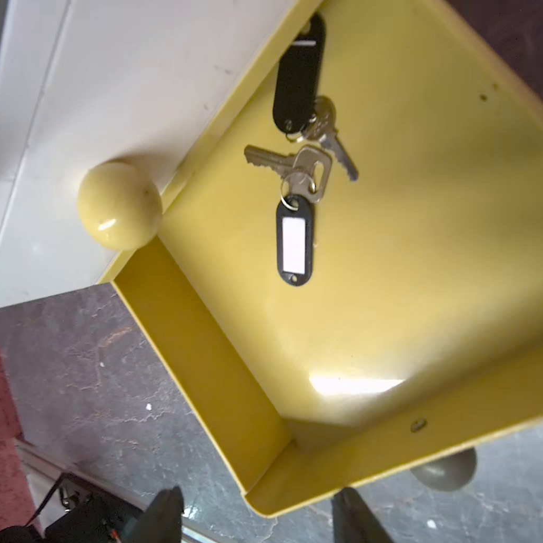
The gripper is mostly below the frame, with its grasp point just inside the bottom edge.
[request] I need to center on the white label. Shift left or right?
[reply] right
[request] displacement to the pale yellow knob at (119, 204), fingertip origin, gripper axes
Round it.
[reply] left by 4 centimetres; up by 6 centimetres; forward by 6 centimetres
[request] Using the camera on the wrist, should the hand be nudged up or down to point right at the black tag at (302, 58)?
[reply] up
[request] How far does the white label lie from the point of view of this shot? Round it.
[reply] 20 centimetres
